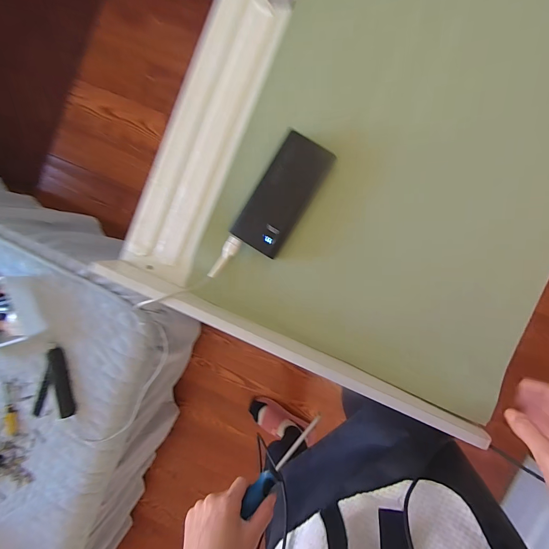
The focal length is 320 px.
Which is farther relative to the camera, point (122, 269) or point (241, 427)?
point (241, 427)

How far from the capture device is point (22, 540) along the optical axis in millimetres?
851

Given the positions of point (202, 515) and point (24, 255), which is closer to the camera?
point (202, 515)

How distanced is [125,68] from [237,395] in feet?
4.101

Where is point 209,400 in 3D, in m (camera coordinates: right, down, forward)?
(-0.242, 0.469, 1.197)

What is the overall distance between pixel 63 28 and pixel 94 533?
2.078 metres

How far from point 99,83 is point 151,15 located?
303 mm

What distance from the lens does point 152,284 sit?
1.424 ft

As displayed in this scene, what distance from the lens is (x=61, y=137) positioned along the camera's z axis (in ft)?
3.743

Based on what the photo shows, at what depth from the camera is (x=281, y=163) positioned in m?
0.376

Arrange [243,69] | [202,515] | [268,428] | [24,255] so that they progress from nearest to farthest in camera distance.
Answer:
1. [202,515]
2. [243,69]
3. [24,255]
4. [268,428]

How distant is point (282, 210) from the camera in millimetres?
383

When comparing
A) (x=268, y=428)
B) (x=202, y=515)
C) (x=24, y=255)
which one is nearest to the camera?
(x=202, y=515)

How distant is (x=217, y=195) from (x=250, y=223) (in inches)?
2.69

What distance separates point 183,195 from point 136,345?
441 mm

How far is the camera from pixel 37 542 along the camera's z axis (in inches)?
33.44

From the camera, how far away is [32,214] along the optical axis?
888 mm

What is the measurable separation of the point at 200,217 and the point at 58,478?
0.833m

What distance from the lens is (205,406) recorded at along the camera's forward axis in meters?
1.201

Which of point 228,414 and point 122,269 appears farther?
point 228,414

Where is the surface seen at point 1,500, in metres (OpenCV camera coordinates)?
(-0.700, 0.578, 0.822)

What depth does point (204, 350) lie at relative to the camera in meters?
1.151

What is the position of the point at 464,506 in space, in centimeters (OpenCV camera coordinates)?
(22.6, 27.5, 38.1)
